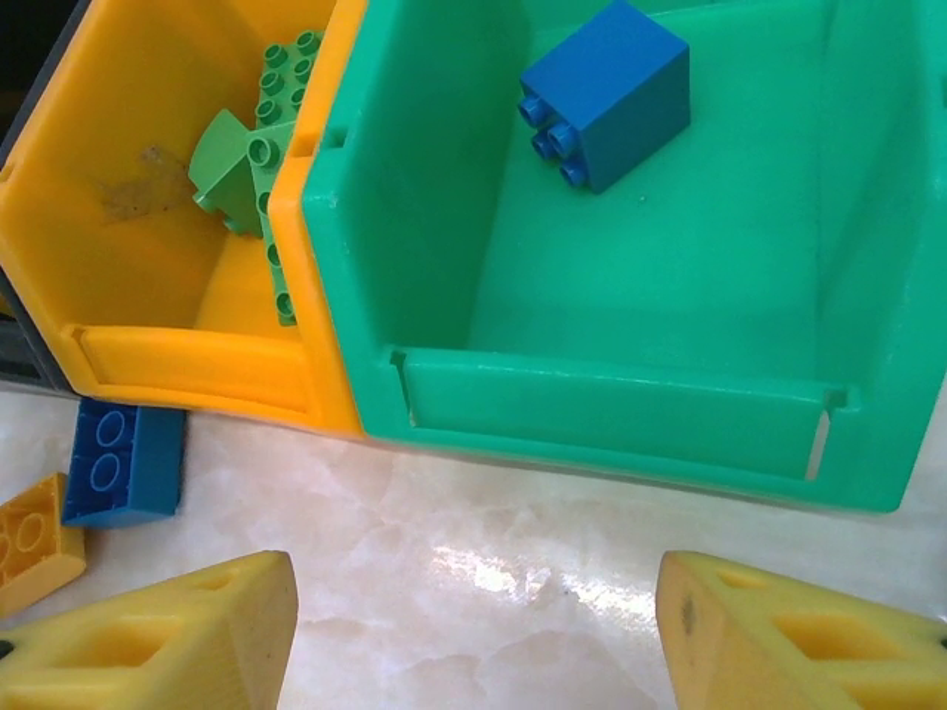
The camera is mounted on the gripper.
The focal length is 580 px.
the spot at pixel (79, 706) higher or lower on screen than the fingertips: lower
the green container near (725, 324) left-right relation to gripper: right
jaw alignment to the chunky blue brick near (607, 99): right by 1.5 in; up by 2.7 in
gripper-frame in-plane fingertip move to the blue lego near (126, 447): left by 4.8 in; down by 1.7 in
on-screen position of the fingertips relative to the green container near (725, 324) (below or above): below
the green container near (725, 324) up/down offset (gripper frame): up by 0.5 in
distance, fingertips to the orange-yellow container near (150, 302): 7.1 in
